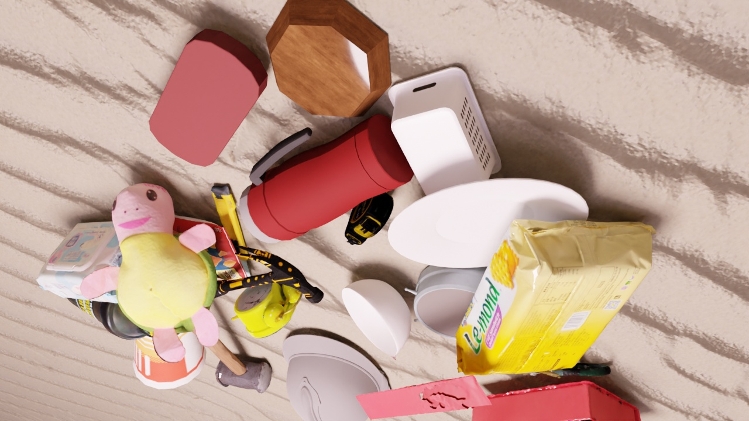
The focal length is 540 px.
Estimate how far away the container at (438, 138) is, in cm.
53.1
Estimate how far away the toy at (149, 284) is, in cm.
69.8
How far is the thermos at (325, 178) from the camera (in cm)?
58.5
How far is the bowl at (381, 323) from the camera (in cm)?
74.0
